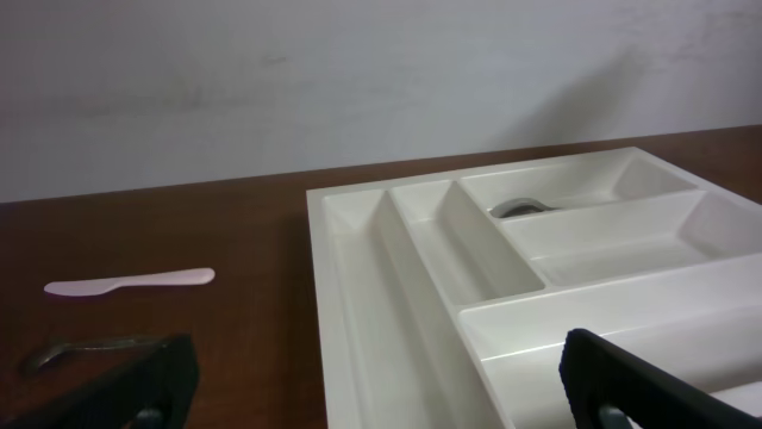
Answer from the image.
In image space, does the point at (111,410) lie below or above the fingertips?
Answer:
The point at (111,410) appears below the fingertips in the image.
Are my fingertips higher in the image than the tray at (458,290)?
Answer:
No.
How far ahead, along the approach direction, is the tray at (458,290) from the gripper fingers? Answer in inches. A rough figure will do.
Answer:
9 inches along the approach axis.
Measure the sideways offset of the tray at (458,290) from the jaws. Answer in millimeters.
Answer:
71 millimeters to the right or so.
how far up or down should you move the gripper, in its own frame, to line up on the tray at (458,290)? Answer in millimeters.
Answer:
It's 149 millimeters down in the gripper's frame.
